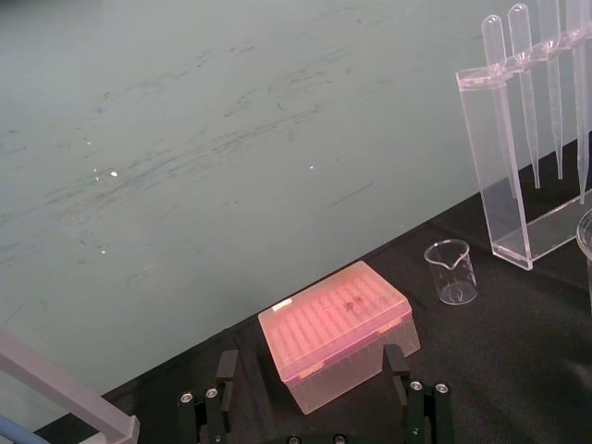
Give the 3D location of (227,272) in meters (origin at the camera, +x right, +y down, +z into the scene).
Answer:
(-0.133, 0.093, 0.679)

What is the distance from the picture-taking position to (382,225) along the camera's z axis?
2.454 ft

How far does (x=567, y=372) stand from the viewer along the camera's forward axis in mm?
235

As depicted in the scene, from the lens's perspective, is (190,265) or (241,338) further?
(190,265)

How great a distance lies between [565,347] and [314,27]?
0.556 metres

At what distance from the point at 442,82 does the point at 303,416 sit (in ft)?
2.106

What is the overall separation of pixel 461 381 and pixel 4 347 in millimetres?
354

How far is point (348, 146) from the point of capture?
0.675 meters

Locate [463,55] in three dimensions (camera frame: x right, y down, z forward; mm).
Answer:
(313, -318, 692)

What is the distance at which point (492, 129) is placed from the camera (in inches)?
11.60

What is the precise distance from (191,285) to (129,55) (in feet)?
1.270

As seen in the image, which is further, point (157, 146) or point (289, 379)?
point (157, 146)

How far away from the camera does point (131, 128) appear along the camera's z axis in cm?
56.0

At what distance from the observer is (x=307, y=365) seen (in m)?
0.280

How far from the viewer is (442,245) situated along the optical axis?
32.4 centimetres

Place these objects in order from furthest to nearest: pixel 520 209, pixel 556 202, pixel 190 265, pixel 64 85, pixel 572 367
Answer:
pixel 190 265, pixel 64 85, pixel 556 202, pixel 520 209, pixel 572 367

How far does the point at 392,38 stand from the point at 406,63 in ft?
0.168

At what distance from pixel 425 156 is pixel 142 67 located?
532mm

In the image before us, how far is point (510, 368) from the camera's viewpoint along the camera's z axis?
254 mm

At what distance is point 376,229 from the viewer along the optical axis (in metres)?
0.747

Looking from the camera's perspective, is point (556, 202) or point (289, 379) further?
point (556, 202)

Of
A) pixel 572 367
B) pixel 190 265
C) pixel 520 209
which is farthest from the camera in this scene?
pixel 190 265

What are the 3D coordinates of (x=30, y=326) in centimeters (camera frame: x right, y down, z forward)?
(-45.0, 17.6, 60.8)
